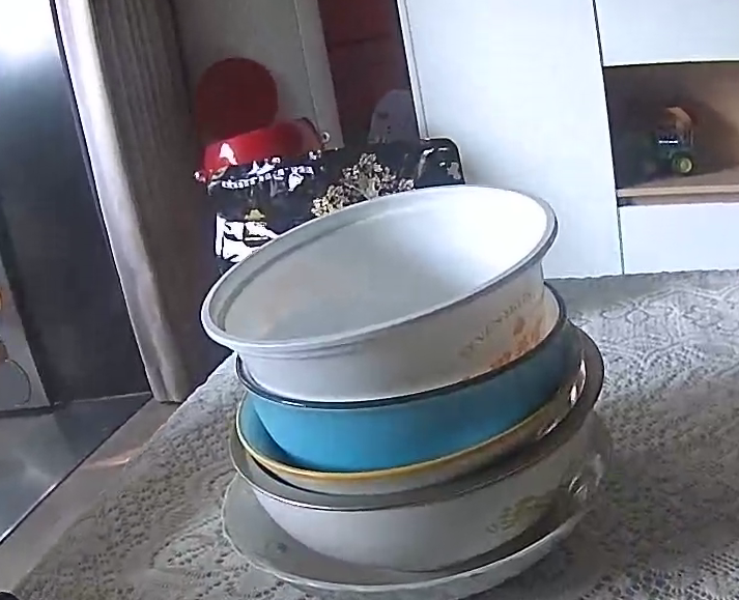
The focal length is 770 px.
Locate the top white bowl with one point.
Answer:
(386,307)

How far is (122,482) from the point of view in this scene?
1.625ft

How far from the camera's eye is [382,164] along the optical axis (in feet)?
1.997

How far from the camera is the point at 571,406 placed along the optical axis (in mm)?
297

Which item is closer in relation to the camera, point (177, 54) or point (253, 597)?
point (253, 597)

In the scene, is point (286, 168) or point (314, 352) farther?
point (286, 168)

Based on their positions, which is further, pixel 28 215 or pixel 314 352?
pixel 28 215

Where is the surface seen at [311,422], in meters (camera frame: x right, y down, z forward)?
(-0.022, 0.045, 0.286)

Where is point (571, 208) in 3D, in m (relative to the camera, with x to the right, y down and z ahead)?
(0.480, -0.231, 1.828)

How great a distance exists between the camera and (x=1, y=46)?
5.319 feet

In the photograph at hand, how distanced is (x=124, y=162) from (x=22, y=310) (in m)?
0.554

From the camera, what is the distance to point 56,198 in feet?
5.652

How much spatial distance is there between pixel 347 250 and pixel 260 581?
16.8 cm

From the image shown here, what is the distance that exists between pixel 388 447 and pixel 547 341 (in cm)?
7.4

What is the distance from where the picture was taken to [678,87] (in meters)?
1.909

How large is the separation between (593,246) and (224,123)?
923mm

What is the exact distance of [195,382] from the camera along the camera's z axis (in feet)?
5.787

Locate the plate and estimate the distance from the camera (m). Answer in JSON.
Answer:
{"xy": [351, 580], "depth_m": 0.294}

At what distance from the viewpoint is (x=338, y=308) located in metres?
0.370
